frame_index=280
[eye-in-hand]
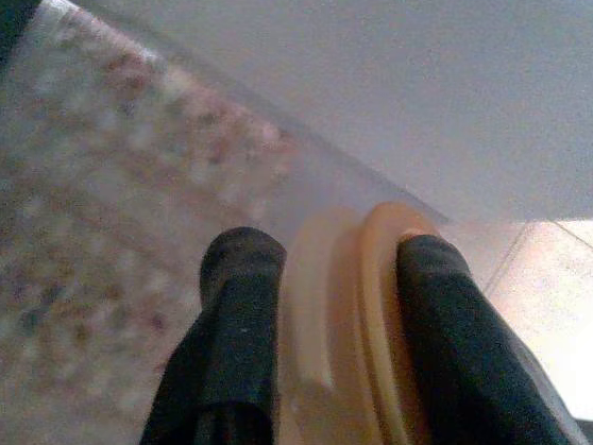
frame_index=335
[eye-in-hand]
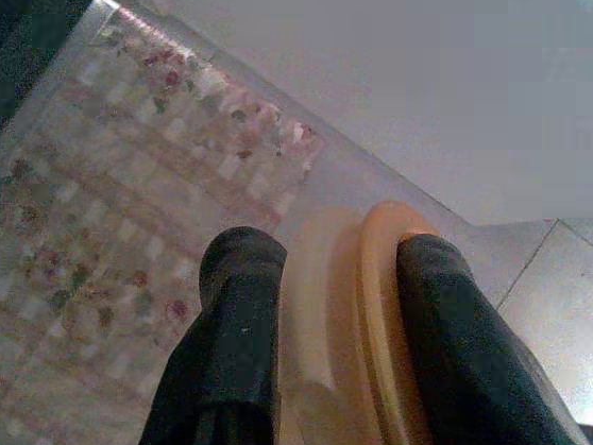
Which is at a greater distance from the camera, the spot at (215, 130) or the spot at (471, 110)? The spot at (215, 130) is further away.
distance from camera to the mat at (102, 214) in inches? Maybe 26.7 inches.
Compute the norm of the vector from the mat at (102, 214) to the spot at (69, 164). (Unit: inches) Around 3.6 inches.
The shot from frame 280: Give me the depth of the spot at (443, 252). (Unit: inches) That's 3.0 inches.
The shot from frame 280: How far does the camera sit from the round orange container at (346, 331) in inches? Roughly 2.5 inches.
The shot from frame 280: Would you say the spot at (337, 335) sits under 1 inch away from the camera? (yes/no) No
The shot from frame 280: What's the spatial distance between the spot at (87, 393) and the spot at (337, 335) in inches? I get 28.1 inches.
